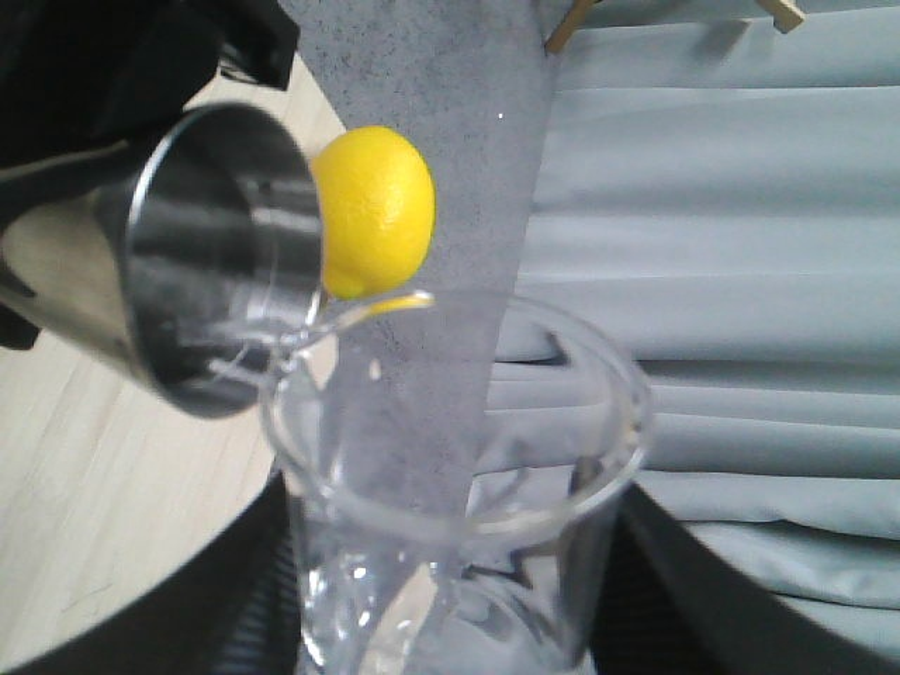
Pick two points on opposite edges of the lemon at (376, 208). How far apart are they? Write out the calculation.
Real size ~ 7.7 cm
Opposite edges: (368, 126), (384, 290)
Apparent size = sqrt((384 - 368)**2 + (290 - 126)**2) = 165 px
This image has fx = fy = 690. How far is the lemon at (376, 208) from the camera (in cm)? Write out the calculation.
Depth = focal length * real size / apparent size = 690 * 7.7 / 165 = 32.2 cm
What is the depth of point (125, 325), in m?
0.09
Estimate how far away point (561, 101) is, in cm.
85.1
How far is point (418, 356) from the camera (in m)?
0.10
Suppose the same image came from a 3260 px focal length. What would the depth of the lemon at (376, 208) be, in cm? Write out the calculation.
Depth = focal length * real size / apparent size = 3260 * 7.7 / 165 = 152.1 cm
